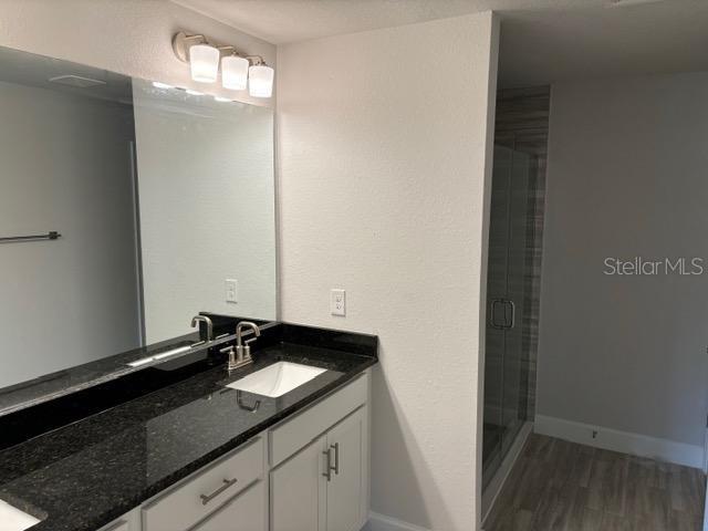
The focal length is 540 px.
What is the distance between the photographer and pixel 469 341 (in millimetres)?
2275

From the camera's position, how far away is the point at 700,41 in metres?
2.47

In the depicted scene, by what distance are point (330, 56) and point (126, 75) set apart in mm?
910

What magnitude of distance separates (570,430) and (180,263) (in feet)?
9.15

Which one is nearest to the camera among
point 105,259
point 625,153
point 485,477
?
point 105,259

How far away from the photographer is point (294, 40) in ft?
8.14

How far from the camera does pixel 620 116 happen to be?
3322mm

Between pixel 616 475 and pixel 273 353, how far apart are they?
218 cm

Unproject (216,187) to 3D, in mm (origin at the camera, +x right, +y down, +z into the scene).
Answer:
(-629, -356, 2482)

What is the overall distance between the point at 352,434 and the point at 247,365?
1.79 ft

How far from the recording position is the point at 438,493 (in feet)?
7.97

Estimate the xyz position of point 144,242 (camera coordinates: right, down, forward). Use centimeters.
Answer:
(-82, -9, 211)

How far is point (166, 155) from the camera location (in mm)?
2232

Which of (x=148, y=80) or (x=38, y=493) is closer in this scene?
(x=38, y=493)

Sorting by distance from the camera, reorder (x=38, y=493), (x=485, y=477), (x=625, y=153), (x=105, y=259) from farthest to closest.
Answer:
(x=625, y=153) > (x=485, y=477) > (x=105, y=259) > (x=38, y=493)

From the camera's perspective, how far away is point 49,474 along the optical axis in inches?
56.9

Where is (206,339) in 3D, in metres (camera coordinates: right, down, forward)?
(-0.64, 0.32, 2.36)

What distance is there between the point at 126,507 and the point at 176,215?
127 centimetres

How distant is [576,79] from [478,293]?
1.90m

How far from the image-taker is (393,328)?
2.44 meters

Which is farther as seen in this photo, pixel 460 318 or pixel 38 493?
pixel 460 318

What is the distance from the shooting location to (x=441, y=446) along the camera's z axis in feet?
7.86
